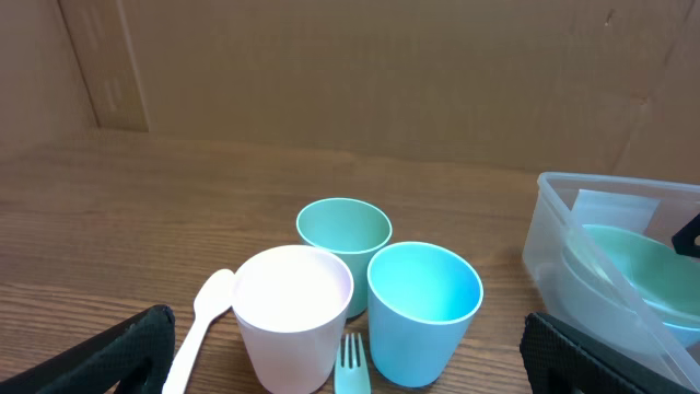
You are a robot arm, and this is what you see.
Which of the teal cup @ 343,226 or the light blue fork @ 351,378 survives longer if the picture is cropped upward from its bottom?
[a] the teal cup
[b] the light blue fork

a

If objects were handed over in order from the top of the image to the bottom, which of the teal cup @ 343,226 or the light blue fork @ 351,378 would be handed over first?
[a] the light blue fork
[b] the teal cup

b

If air were blown at the container @ 645,207 from the outside inward toward the photo's middle, which way would the container @ 645,207 be pushed, left or right?
[a] right
[b] left

b

The container @ 645,207 would vanish from the frame earliest under a pan in which direction, left or right?
[a] left
[b] right

a

